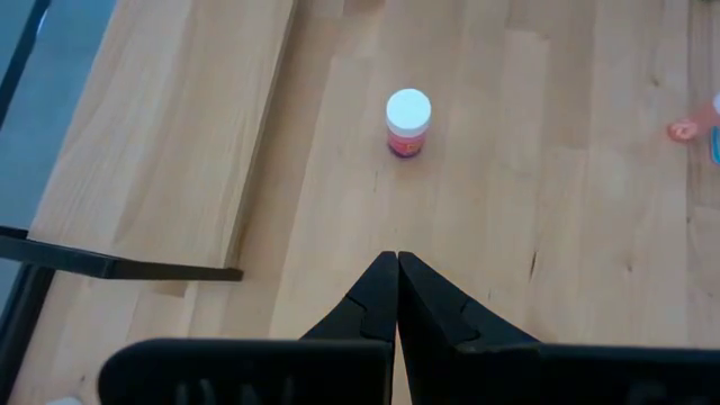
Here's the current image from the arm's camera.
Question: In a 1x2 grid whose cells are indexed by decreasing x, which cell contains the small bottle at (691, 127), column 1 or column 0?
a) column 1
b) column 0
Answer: b

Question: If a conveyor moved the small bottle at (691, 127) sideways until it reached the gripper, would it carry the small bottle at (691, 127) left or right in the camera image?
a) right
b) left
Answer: b

